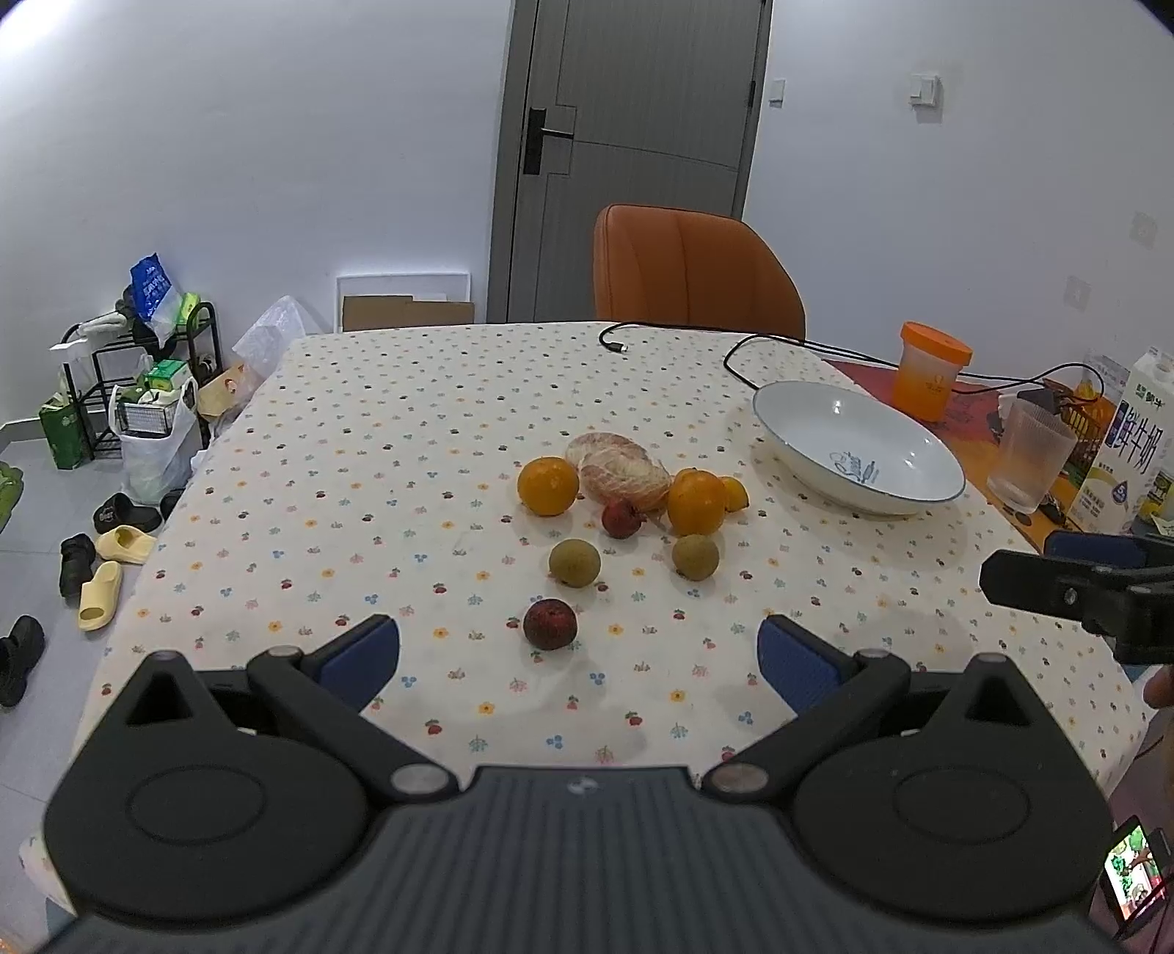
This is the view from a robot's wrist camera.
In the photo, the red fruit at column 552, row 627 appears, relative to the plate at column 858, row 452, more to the left.
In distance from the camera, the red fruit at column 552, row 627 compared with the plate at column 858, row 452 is closer.
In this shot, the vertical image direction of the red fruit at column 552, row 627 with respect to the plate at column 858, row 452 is down.
